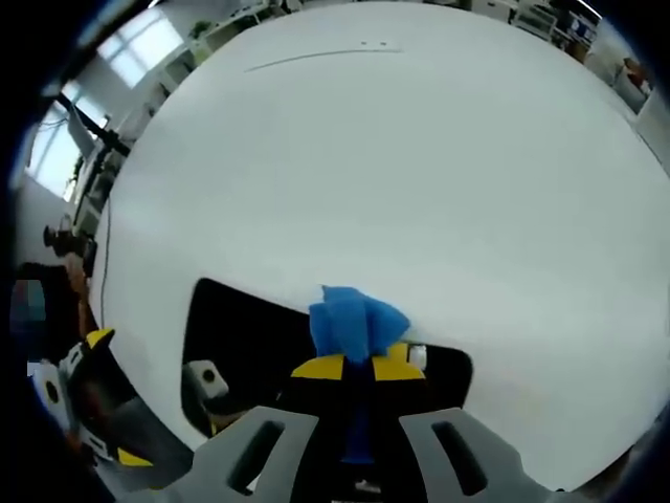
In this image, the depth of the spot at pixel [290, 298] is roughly 156 millimeters.
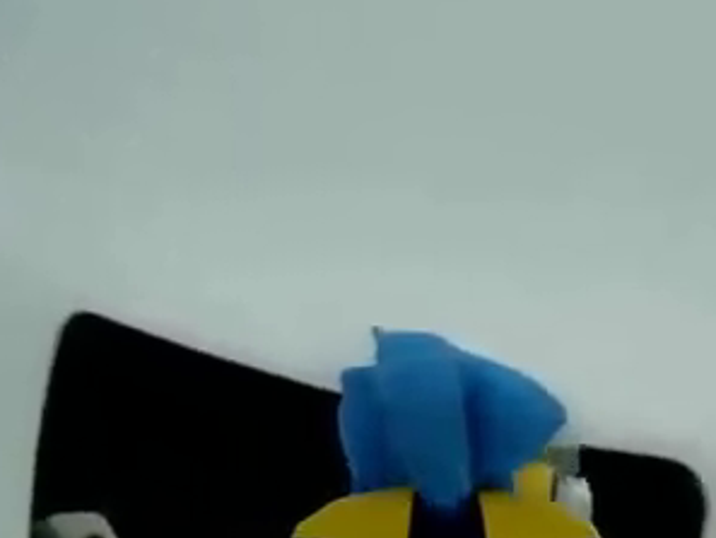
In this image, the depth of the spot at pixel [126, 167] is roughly 203 millimeters.
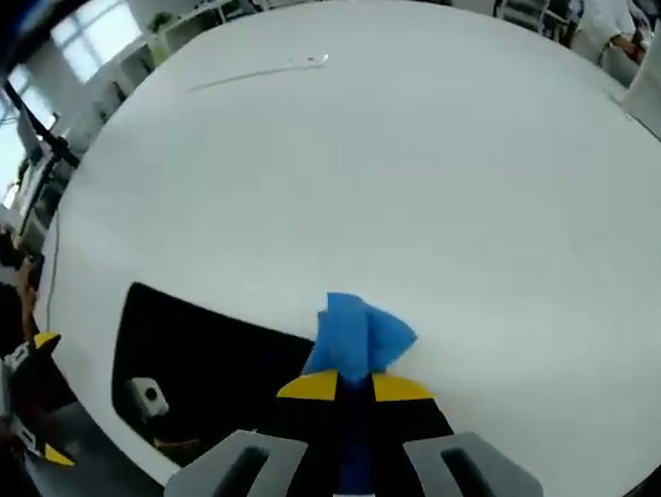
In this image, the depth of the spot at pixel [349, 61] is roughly 326 millimeters.
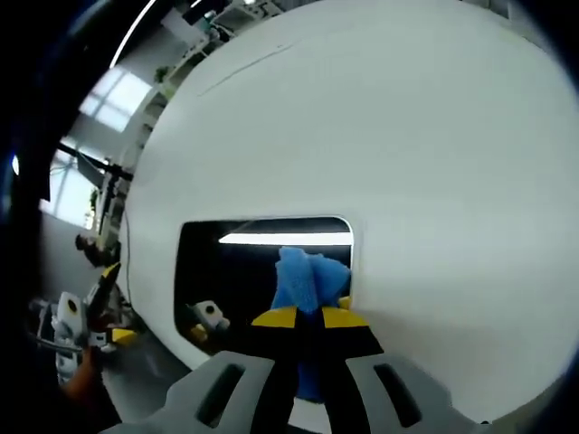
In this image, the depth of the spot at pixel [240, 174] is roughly 211 millimeters.
